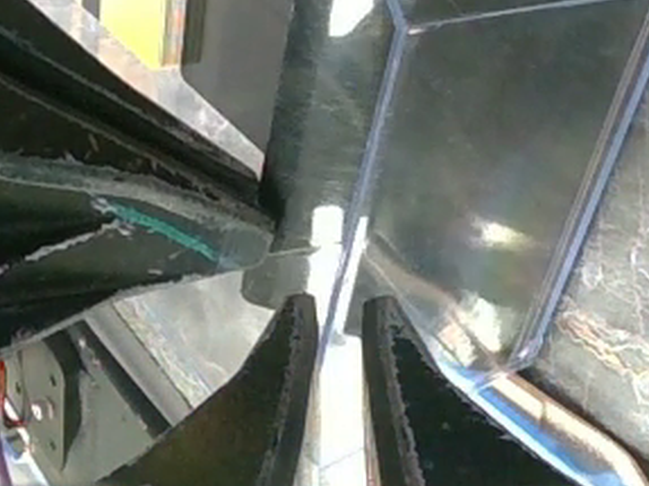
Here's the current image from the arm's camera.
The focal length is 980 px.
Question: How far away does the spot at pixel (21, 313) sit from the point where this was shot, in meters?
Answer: approximately 0.166 m

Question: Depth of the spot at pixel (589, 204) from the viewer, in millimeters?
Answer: approximately 174 mm

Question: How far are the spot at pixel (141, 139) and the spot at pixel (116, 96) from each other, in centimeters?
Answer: approximately 0.9 cm

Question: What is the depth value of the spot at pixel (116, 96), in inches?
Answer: approximately 6.0 in

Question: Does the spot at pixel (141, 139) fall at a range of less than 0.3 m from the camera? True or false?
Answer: true

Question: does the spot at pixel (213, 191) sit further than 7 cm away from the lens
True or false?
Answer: true

